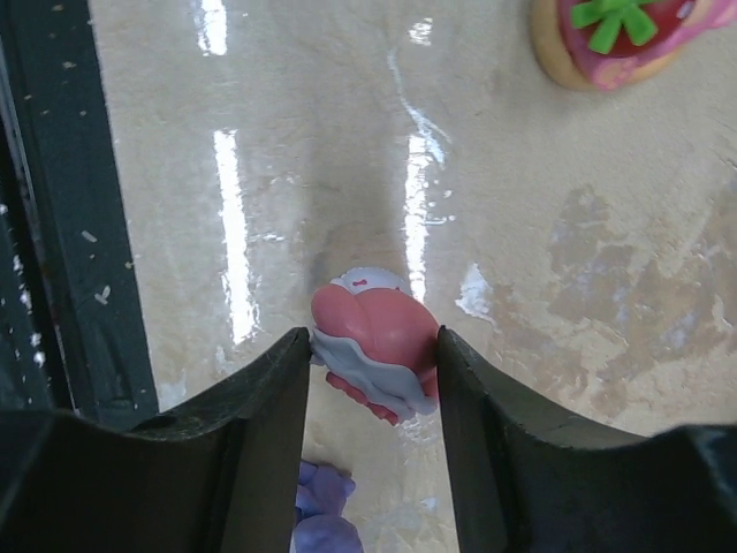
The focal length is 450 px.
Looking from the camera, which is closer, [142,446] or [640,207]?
[142,446]

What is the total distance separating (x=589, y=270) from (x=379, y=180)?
0.330ft

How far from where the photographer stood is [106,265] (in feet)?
0.599

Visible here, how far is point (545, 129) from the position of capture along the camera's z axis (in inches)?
7.05

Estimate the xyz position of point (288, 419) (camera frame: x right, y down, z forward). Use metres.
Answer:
(-0.021, 0.032, 0.107)

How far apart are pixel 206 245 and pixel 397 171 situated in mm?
82

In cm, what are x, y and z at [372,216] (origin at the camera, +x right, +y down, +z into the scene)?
(-0.2, -2.7, 18.3)

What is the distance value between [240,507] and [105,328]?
15.0 cm

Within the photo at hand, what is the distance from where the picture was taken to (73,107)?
6.89 inches

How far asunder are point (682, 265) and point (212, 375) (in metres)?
0.215

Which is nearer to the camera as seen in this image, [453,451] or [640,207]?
[453,451]

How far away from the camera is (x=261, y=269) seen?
0.608ft

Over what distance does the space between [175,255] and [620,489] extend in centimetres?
17.5

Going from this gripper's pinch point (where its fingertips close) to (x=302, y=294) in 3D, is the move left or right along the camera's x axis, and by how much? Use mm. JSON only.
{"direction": "left", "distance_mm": 30}

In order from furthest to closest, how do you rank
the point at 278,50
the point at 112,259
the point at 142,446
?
the point at 112,259 → the point at 278,50 → the point at 142,446

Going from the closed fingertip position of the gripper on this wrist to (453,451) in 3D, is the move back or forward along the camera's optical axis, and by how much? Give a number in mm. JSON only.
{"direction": "back", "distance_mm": 32}

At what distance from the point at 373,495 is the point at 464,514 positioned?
0.134 metres

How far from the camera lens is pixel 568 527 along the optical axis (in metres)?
0.055

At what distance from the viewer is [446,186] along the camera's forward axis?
18.2cm

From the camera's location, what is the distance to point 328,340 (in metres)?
0.137

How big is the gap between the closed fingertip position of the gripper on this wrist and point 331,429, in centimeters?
8.1

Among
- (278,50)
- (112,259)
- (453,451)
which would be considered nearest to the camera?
(453,451)

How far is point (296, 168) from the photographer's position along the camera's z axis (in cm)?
17.5

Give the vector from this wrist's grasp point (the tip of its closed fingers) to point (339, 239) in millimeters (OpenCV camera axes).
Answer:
(-14, -36, 35)

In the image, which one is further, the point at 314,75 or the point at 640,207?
the point at 640,207

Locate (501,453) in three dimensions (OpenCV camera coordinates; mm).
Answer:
(20, 27, 72)

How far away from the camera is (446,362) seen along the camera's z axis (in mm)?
127
